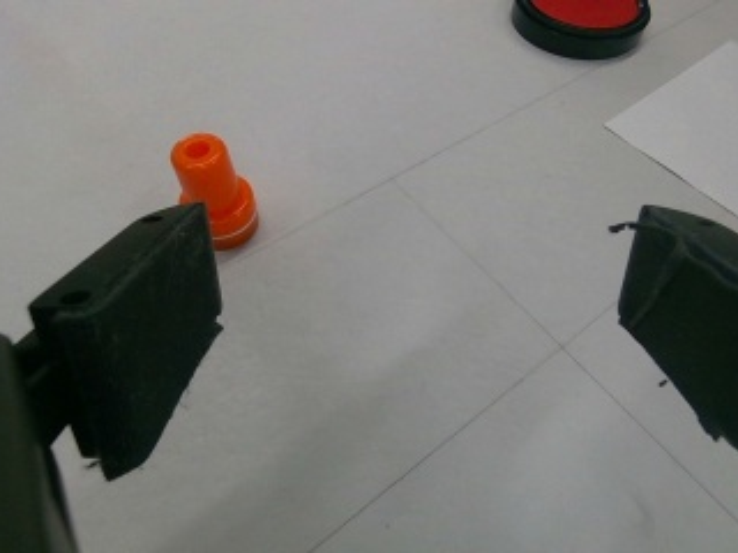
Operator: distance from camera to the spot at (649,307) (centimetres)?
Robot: approximately 8.8 cm
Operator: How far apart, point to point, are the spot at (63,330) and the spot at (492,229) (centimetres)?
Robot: approximately 15.1 cm
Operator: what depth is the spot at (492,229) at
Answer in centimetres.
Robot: approximately 18.7 cm
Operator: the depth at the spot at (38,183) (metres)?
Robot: approximately 0.200 m
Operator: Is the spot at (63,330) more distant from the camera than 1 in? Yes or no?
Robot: yes
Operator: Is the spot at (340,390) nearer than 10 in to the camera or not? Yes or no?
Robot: yes
